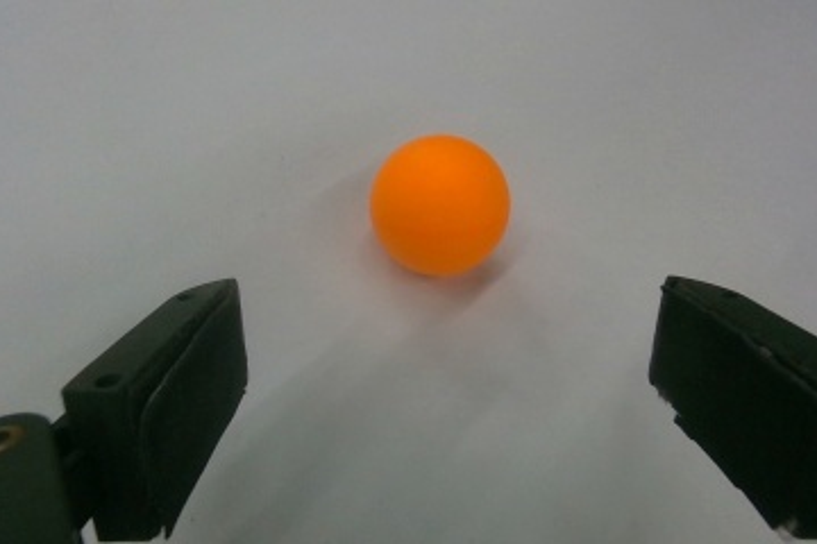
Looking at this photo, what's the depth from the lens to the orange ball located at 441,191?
126 millimeters from the camera.

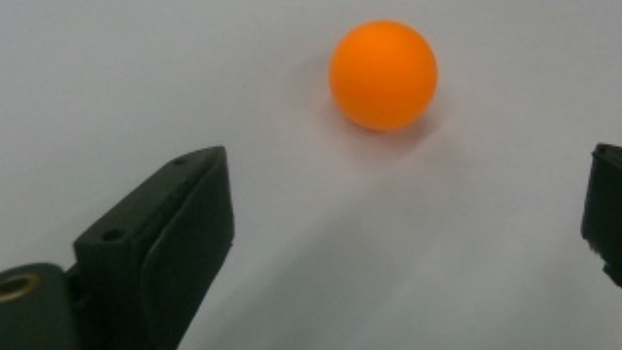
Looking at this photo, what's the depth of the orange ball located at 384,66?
143 millimeters from the camera.

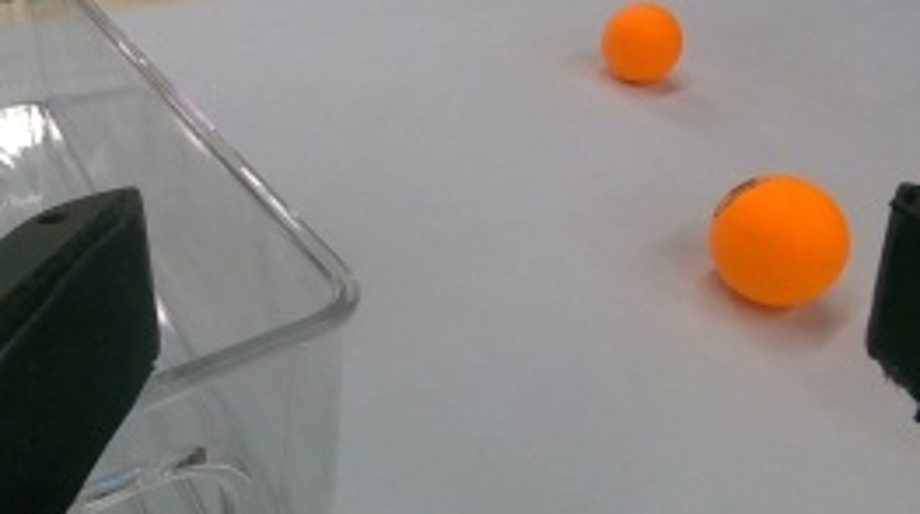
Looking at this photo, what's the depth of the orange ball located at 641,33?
370 millimeters from the camera.

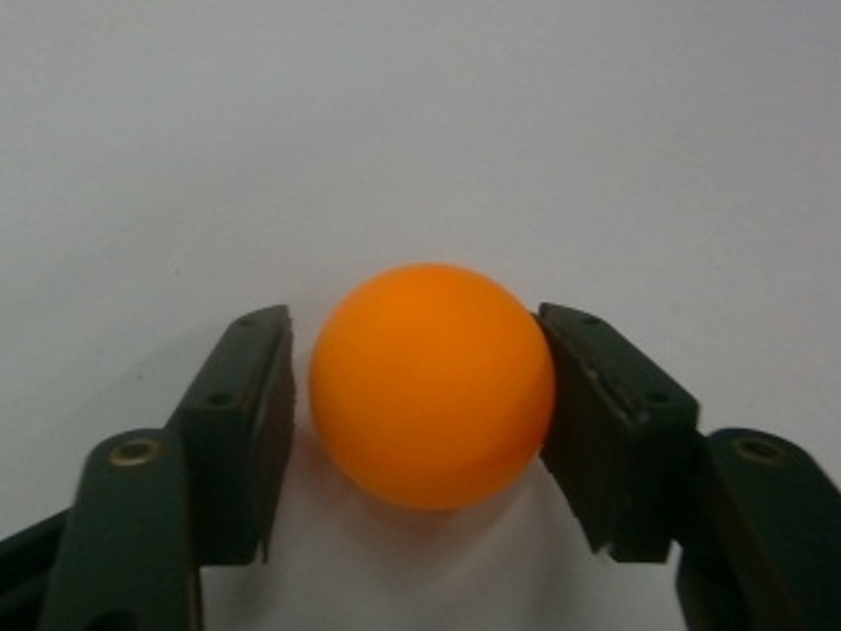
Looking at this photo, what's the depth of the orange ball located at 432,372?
69 millimeters from the camera.

